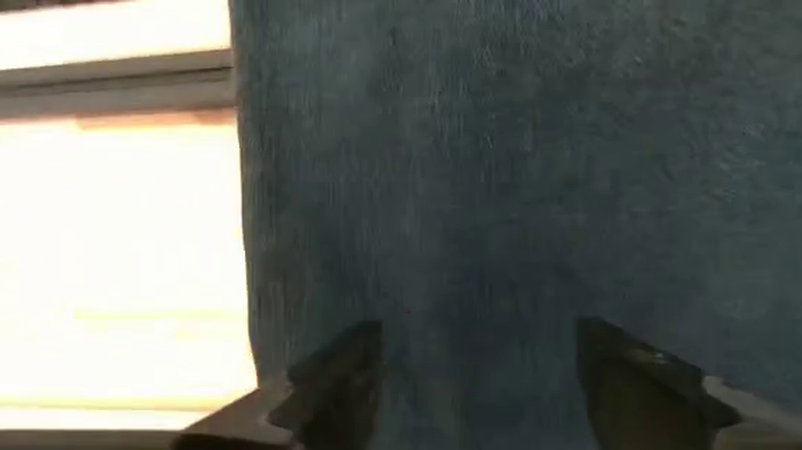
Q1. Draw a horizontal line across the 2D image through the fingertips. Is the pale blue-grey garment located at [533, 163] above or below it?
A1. above

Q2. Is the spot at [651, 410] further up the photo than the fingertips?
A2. no

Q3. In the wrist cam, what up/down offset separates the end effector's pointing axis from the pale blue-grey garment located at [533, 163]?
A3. 3.6 cm up

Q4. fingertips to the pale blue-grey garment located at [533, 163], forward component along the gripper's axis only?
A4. 2.7 cm

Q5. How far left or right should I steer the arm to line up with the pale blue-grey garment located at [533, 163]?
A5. 1.6 cm to the right

